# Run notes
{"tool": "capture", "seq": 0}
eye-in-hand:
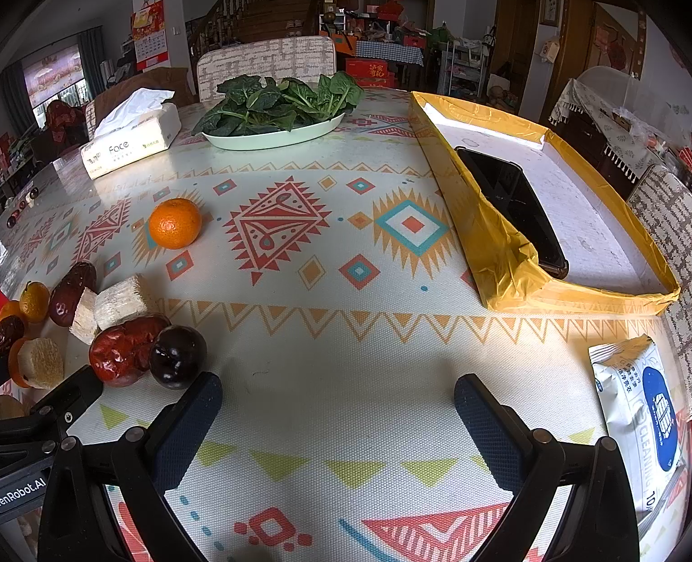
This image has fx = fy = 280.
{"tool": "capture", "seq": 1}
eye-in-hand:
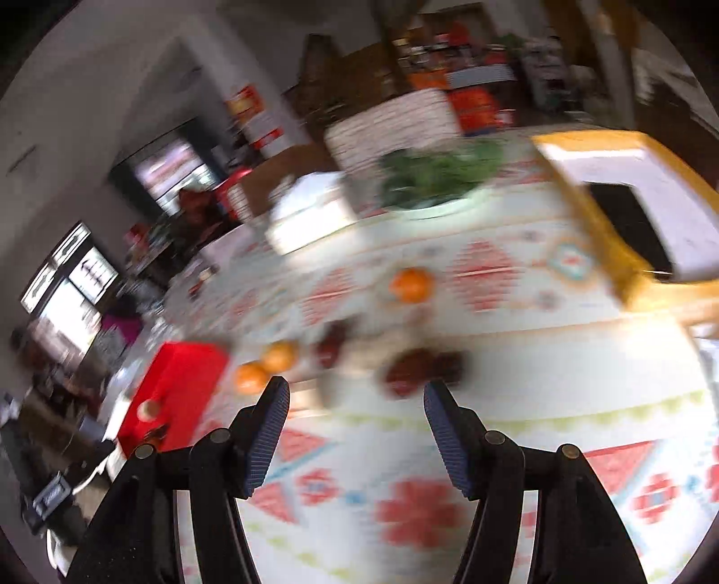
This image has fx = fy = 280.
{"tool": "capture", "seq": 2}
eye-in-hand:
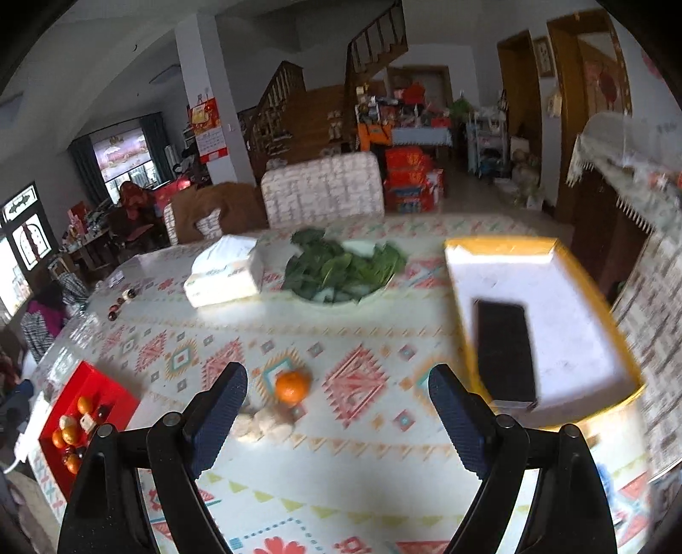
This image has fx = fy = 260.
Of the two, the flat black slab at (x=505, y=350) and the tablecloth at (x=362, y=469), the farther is the flat black slab.
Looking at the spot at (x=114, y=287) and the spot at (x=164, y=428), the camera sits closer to the spot at (x=164, y=428).
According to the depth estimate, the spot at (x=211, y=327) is 400mm from the camera.
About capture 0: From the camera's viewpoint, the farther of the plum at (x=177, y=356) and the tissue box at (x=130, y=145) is the tissue box.
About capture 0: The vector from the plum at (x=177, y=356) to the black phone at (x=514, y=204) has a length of 233mm.
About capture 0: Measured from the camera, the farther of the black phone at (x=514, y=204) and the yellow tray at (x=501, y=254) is the black phone.
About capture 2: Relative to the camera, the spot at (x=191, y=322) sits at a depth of 422mm.
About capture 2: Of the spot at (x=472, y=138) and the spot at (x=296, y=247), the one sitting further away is the spot at (x=472, y=138).
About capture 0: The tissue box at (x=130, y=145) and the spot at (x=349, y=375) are 384mm apart.
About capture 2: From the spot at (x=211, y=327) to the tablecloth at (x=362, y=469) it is 325mm.
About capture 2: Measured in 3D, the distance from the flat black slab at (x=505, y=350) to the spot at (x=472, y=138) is 3832mm.
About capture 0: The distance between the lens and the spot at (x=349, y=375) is 116mm.
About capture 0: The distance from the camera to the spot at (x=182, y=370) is 92mm.
